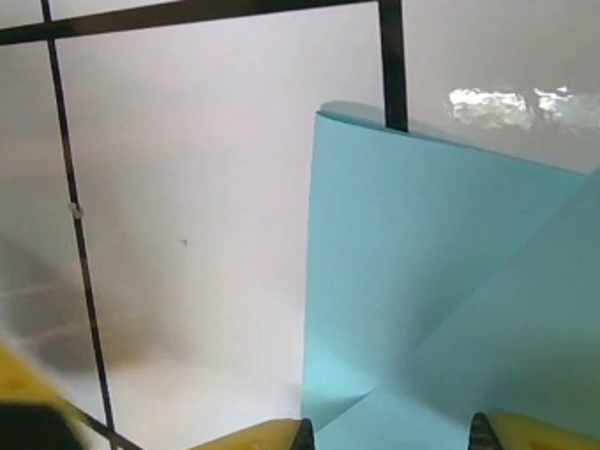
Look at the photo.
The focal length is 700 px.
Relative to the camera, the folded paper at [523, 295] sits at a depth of 8.3 centimetres.
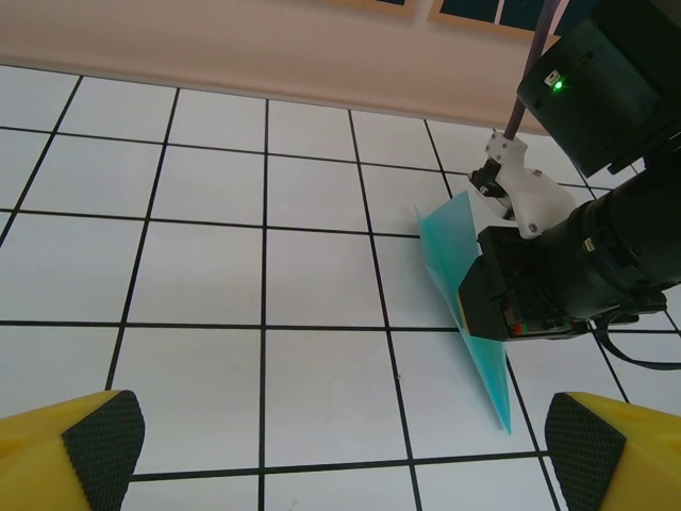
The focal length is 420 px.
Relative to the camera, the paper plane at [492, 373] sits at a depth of 32.0 centimetres.
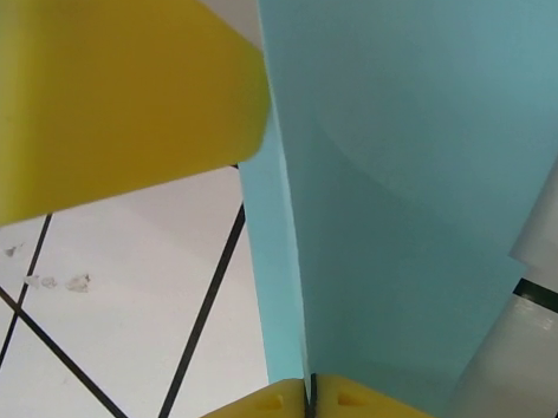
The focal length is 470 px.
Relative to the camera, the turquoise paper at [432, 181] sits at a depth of 11.1 centimetres.
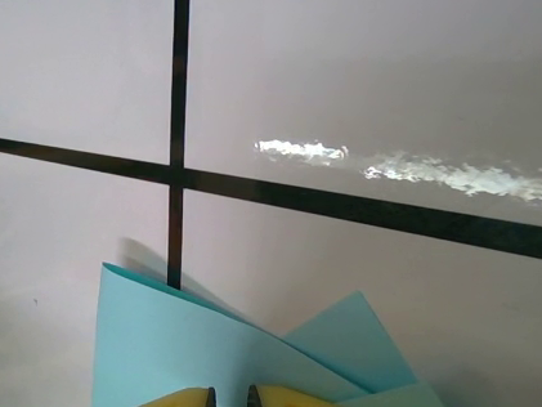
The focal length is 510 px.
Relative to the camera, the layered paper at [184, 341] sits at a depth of 10.1 centimetres.
